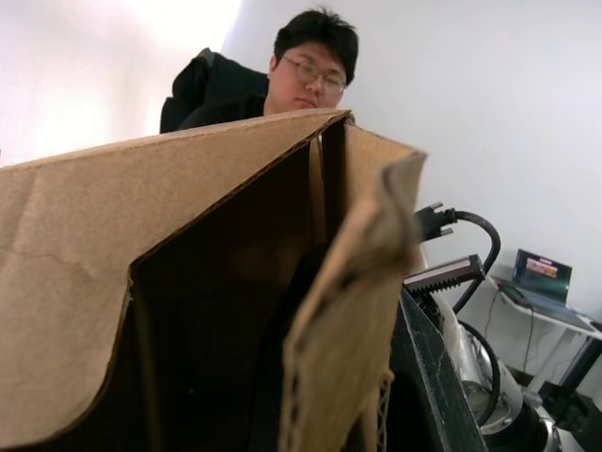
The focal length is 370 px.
Measured from the camera, the farther of the surface at (530, 414) and the surface at (173, 153) is the surface at (530, 414).
The camera is separated from the surface at (292, 72) by 0.842 metres.
The surface at (435, 380) has a depth from the camera of 0.064 metres.
The surface at (511, 420) has a depth from the camera of 0.294 metres.
The distance from the camera to the surface at (127, 268) is 0.054 metres.
The distance from the camera to the surface at (466, 387) is 0.275 metres.
The estimated distance from the surface at (127, 268) to the surface at (435, 380) is 0.054 metres.
